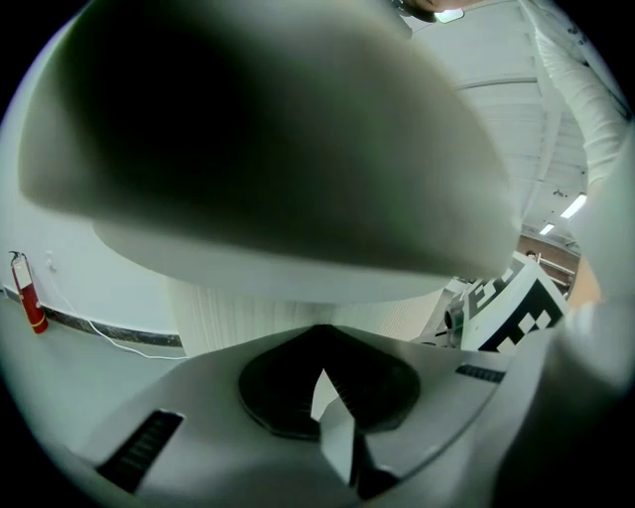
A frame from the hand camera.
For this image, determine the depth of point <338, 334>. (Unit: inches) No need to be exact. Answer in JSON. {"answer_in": 4}
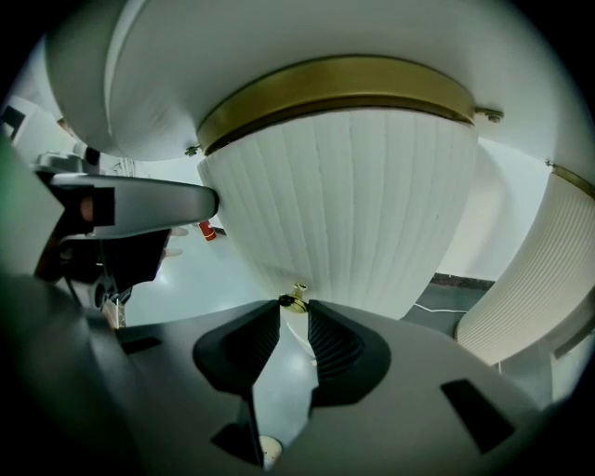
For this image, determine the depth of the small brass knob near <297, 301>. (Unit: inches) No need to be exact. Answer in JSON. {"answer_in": 4}
